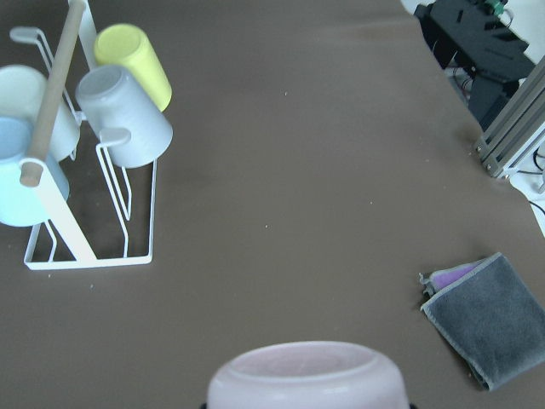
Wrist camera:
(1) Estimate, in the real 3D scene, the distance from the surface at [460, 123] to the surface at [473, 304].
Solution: 0.312 metres
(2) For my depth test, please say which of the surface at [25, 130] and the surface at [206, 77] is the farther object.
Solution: the surface at [206, 77]
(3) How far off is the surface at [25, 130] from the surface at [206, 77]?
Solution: 0.345 metres
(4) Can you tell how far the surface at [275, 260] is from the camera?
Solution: 0.464 metres
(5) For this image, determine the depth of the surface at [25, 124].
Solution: 0.336 metres
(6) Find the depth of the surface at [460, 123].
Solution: 0.630 metres
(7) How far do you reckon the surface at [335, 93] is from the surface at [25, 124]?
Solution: 0.452 metres
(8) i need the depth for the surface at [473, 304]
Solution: 0.450 metres
